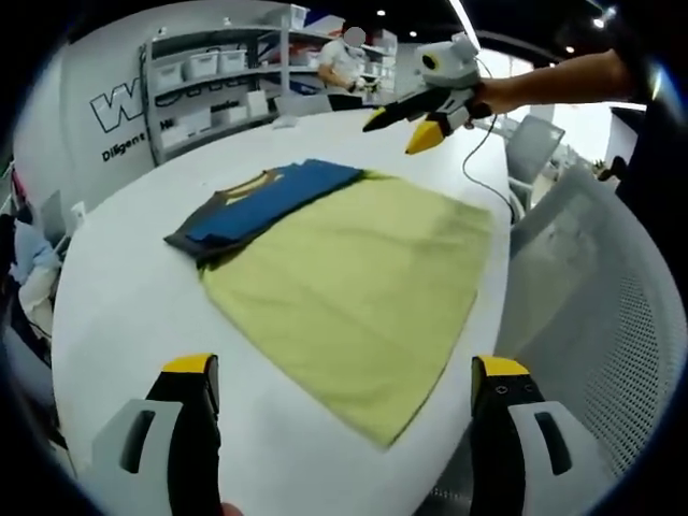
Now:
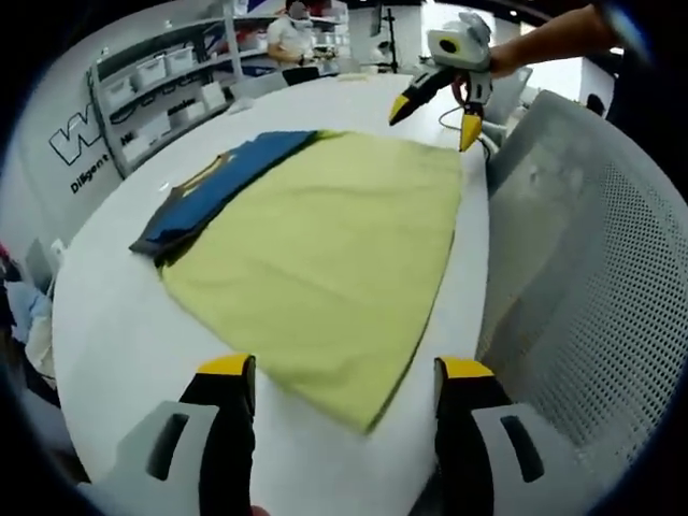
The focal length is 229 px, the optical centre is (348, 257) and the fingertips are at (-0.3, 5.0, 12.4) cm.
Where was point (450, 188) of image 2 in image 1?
[478, 248]
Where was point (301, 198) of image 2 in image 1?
[345, 234]
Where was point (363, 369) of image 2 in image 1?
[389, 396]
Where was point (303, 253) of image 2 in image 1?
[346, 288]
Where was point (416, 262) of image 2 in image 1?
[442, 313]
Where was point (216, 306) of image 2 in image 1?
[259, 321]
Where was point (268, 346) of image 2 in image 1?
[307, 366]
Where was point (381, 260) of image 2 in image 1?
[413, 307]
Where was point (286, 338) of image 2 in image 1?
[325, 361]
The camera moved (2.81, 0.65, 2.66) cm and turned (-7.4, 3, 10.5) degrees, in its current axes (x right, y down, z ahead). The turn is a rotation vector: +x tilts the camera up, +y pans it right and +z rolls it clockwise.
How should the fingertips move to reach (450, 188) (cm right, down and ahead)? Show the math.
Same point in image 1: (478, 248)
Lens distortion: too large to triangulate
Depth by eye ~ 23.5 cm
Right of the camera ~ 11.7 cm
Down from the camera ~ -7.9 cm
Offset = (right, down, depth) - fingertips = (11.7, -7.9, 23.5) - (-0.3, 5.0, 12.4) = (12.0, -12.9, 11.1) cm
Would the fingertips close on that exact spot? no
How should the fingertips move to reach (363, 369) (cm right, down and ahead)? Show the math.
Same point in image 1: (389, 396)
Lens distortion: too large to triangulate
Depth by eye ~ 12.5 cm
Right of the camera ~ 0.9 cm
Down from the camera ~ 6.7 cm
Offset = (right, down, depth) - fingertips = (0.9, 6.7, 12.5) - (-0.3, 5.0, 12.4) = (1.2, 1.7, 0.1) cm
Would the fingertips close on that exact spot? maybe
